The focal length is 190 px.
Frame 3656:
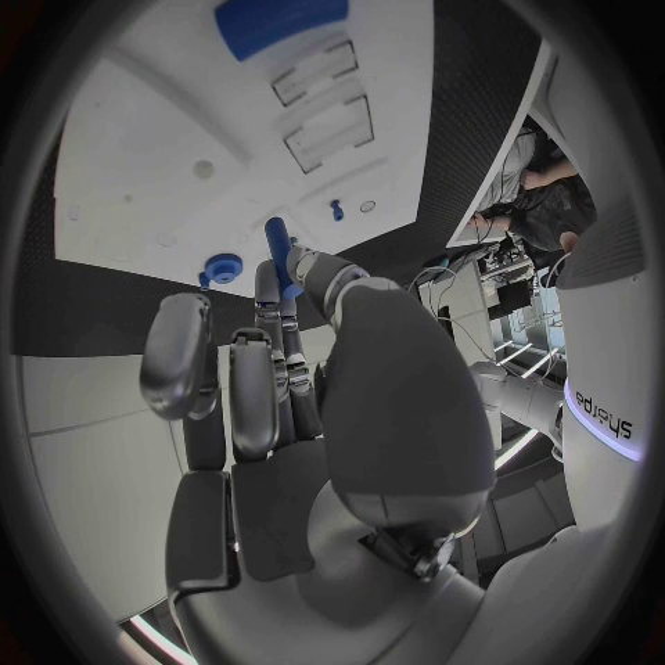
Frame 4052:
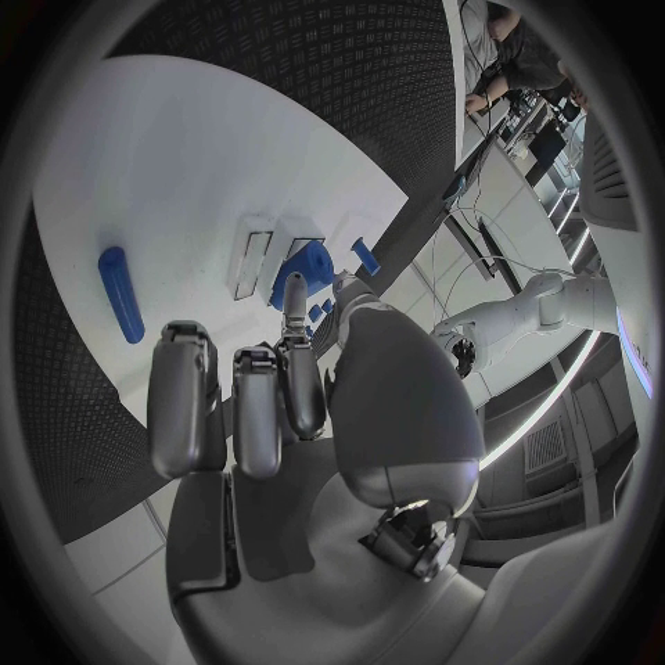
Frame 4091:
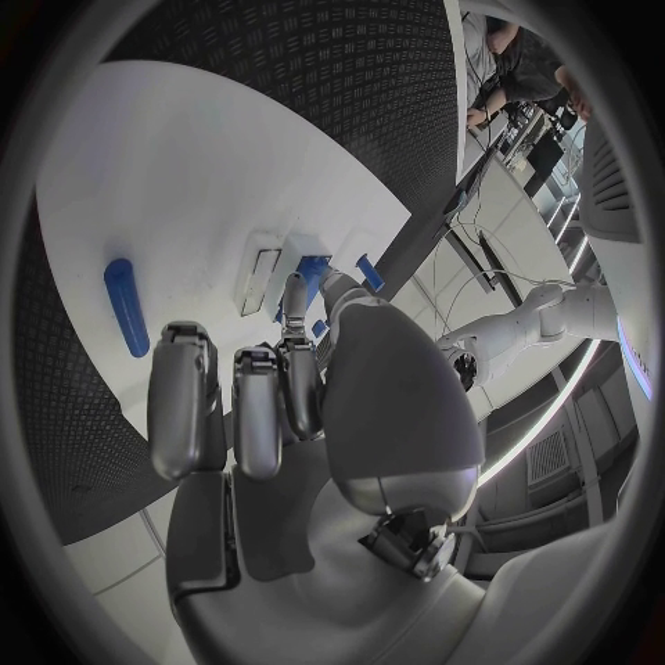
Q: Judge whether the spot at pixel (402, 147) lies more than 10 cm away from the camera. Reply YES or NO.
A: YES
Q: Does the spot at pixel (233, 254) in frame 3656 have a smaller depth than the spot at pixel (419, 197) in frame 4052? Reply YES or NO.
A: YES
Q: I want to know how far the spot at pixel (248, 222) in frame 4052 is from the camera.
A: 10.4 cm
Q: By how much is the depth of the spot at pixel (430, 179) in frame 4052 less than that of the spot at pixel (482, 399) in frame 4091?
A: 93.9 cm
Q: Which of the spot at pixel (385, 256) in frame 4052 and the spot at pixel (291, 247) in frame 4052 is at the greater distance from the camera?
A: The spot at pixel (385, 256) in frame 4052
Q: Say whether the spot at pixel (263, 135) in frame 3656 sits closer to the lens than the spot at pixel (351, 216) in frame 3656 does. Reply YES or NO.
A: YES
